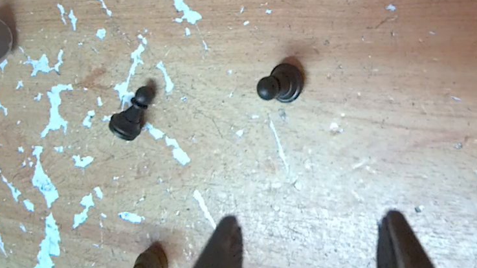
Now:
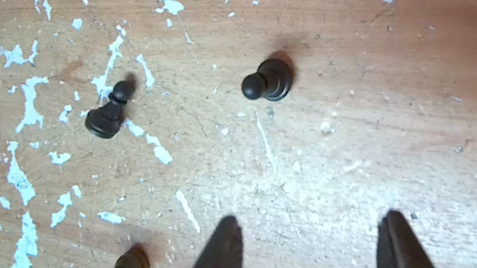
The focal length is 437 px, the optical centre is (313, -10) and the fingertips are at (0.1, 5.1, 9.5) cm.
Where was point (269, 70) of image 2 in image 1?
[282, 74]
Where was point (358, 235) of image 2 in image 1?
[366, 228]
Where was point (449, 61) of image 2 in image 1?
[448, 63]
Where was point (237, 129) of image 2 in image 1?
[252, 130]
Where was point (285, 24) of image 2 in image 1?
[296, 31]
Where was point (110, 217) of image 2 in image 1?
[131, 217]
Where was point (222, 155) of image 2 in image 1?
[237, 155]
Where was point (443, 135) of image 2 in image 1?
[443, 133]
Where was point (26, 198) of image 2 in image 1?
[50, 200]
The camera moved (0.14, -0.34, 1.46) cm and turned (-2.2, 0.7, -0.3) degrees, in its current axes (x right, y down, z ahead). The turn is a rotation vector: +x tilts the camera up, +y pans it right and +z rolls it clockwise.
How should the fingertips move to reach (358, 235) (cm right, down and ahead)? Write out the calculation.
In image 1: (366, 228)
Lens distortion: small
With the camera's turn undone = (366, 228) rotated by (2.2, -0.7, 0.3) degrees = (358, 207)
Disparity in y = 207 - 235 = -28 px
Pixels from centre = 207 - (-10) = 217 px
Depth = (focal length * move down - pixels from centre * move ahead) / disparity = (437 * (-0.34) - 217 * 1.46) / (-28) = (-148.58 - 316.82) / (-28) = -465.4 / (-28) = 16.6 cm
Right of the camera ≈ 1.7 cm
Down from the camera ≈ 8.7 cm
From the fingertips = (right, down, depth) - fingertips = (1.7, 8.7, 16.6) - (0.1, 5.1, 9.5) = (1.6, 3.6, 7.1) cm
Would closing now pinch that exact spot? no
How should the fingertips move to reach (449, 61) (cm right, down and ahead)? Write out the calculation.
In image 1: (448, 63)
Lens distortion: small
With the camera's turn undone = (448, 63) rotated by (2.2, -0.7, 0.3) degrees = (441, 46)
Disparity in y = 46 - 61 = -15 px
Pixels from centre = 46 - (-10) = 56 px
Depth = (focal length * move down - pixels from centre * move ahead) / disparity = (437 * (-0.34) - 56 * 1.46) / (-15) = (-148.58 - 81.76) / (-15) = -230.34 / (-15) = 15.4 cm
Right of the camera ≈ 4.8 cm
Down from the camera ≈ 2.3 cm
From the fingertips = (right, down, depth) - fingertips = (4.8, 2.3, 15.4) - (0.1, 5.1, 9.5) = (4.7, -2.8, 5.9) cm
Would closing now pinch that exact spot? no
